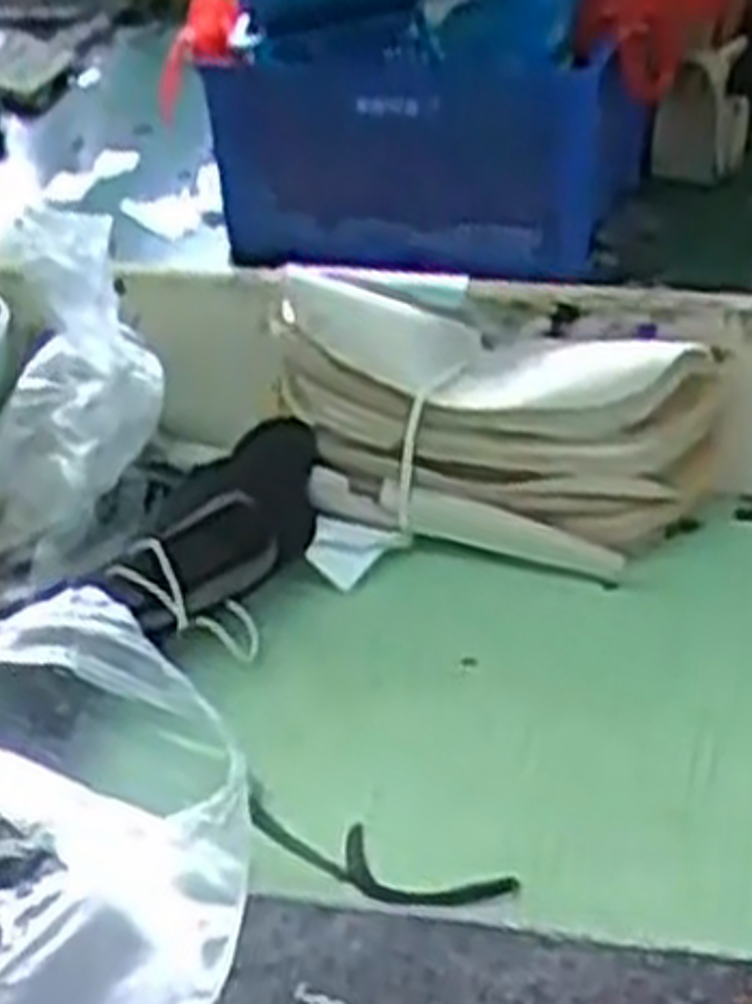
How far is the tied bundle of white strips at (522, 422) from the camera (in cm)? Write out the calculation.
Endpoints: (279, 384), (710, 467)
Real span ≈ 16.6 cm
Span in pixels = √((710 − 279)² + (467 − 384)²) = 439 px
Focal length ≈ 1720 px
Depth = focal length × real span ÷ span in pixels = 1720 × 16.6 ÷ 439 = 65.0 cm
